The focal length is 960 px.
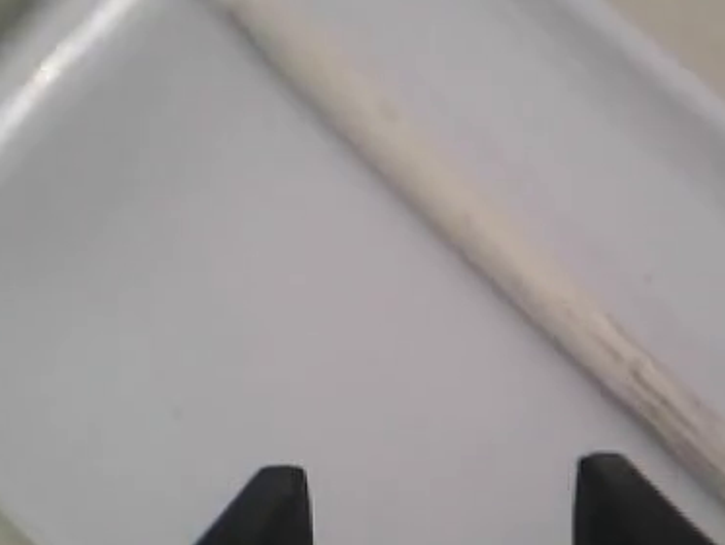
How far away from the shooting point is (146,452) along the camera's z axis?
0.830 feet

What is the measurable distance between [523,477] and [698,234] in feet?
0.258

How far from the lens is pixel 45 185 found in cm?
26.2

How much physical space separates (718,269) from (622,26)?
2.77 inches

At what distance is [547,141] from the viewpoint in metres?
0.254

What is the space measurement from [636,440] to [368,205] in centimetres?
9.3

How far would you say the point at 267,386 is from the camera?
252mm

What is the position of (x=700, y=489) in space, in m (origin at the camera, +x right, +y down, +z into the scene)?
(0.086, 0.055, 0.240)

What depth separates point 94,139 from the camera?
263 mm

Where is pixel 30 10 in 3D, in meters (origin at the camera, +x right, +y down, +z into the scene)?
(-0.089, -0.071, 0.267)

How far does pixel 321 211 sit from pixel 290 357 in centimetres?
3.9

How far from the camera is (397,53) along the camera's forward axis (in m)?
0.260

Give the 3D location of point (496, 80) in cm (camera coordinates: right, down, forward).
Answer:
(3.6, -5.2, 25.7)

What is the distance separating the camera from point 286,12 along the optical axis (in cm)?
26.2

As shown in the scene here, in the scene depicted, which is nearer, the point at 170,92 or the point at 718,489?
the point at 718,489

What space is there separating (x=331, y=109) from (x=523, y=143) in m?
0.053

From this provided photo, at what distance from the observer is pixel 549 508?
24.3cm

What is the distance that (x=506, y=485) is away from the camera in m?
0.244

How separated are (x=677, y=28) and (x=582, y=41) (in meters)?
0.026
